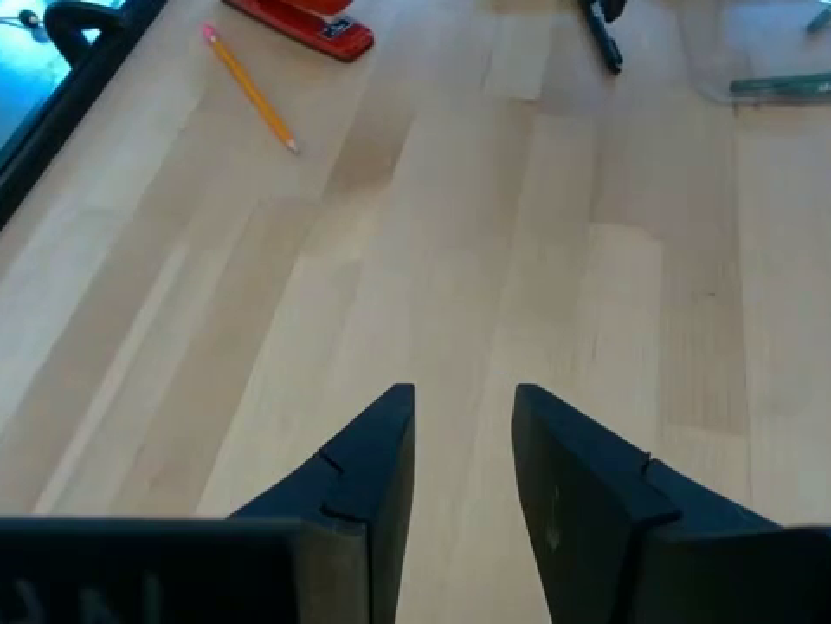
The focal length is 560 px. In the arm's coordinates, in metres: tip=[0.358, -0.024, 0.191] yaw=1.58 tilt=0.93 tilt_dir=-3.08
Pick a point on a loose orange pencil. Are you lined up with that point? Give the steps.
Loose orange pencil: at (250, 87)
Where the gripper would land if it went straight down: (468, 576)
Gap right in the picture ≈ -0.165 m
Gap up in the picture ≈ 0.378 m
Picture right, in the arm's axes = (cos(yaw), sin(yaw)) = (cos(1.58), sin(1.58)) = (-0.009, 1.000)
Picture up, in the arm's axes = (-sin(yaw), cos(yaw)) = (-1.000, -0.009)
Move = gap right × picture right + gap up × picture up = -0.165 × (-0.009, 1.000) + 0.378 × (-1.000, -0.009) = (-0.377, -0.168) m
New position = tip + move = (0.358, -0.024) + (-0.377, -0.168) = (-0.019, -0.192) m
Length of the move = √((-0.377)² + (-0.168)²) = 0.413 m
Lined up (within 0.02 m)? 0.413 ≥ 0.02, so no
